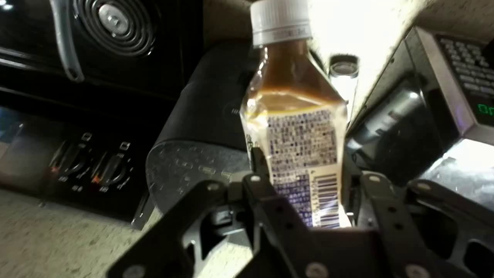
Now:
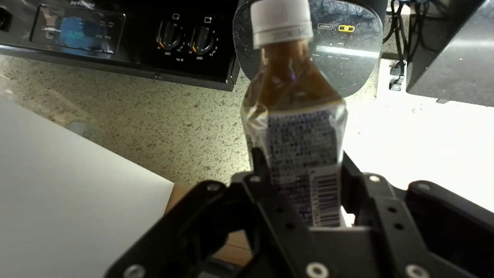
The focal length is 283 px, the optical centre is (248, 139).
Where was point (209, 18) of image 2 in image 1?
[126, 144]
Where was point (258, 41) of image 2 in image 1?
moved
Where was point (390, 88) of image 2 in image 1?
hidden
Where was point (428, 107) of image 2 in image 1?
hidden
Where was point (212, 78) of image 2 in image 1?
[116, 214]
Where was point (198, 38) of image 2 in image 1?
[105, 166]
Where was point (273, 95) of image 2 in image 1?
moved
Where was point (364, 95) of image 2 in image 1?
hidden
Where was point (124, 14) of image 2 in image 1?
[22, 125]
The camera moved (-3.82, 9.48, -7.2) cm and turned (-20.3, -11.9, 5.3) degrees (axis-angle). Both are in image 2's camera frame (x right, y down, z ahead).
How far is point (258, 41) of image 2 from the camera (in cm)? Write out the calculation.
Same point in image 1: it moved, so can't triangulate
Depth ≈ 14.1 cm
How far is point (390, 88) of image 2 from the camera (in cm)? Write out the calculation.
Same point in image 1: hidden, so can't triangulate
Depth ≈ 68.5 cm
